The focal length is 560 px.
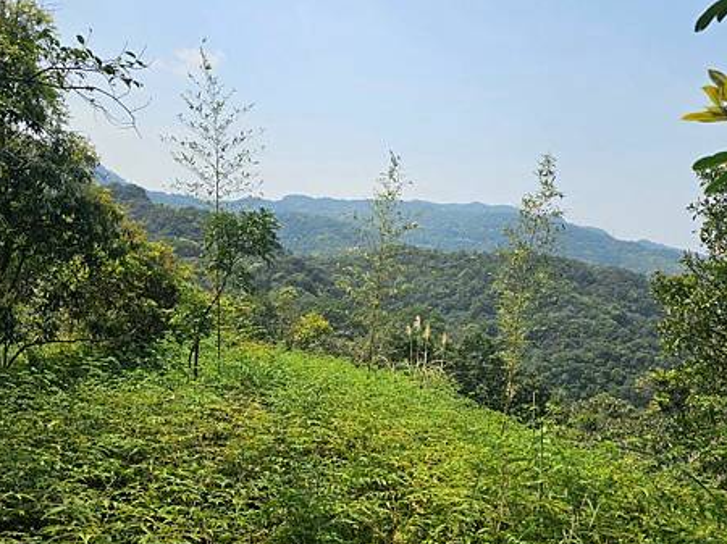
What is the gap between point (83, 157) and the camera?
26.8ft

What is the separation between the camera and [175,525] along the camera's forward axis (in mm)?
2857

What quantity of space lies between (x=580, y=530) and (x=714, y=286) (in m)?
3.97

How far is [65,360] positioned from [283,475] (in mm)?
5109

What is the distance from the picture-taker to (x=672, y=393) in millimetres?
8086

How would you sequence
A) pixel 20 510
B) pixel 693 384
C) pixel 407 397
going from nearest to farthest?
pixel 20 510 < pixel 693 384 < pixel 407 397

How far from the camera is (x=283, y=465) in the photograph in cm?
385

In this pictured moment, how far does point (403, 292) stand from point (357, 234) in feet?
5.47

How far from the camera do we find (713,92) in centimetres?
139

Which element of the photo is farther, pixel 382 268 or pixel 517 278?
pixel 382 268

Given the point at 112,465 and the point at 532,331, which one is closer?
the point at 112,465

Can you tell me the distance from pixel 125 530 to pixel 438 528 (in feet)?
5.24

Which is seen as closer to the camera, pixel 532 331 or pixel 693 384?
pixel 693 384

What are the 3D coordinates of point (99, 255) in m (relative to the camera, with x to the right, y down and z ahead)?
(-3.70, -0.22, 7.97)

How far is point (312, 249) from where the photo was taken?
251 feet

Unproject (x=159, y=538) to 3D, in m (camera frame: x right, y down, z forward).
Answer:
(-1.00, 1.31, 2.76)

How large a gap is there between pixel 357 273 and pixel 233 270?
14.9 ft

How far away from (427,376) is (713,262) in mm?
5946

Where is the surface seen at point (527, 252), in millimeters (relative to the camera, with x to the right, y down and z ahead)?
(2145, -251, 7337)

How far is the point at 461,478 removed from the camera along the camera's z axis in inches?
147

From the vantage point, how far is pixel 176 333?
9.14 metres

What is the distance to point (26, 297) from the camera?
288 inches

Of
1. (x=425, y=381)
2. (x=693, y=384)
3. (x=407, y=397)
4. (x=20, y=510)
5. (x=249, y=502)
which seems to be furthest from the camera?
(x=425, y=381)
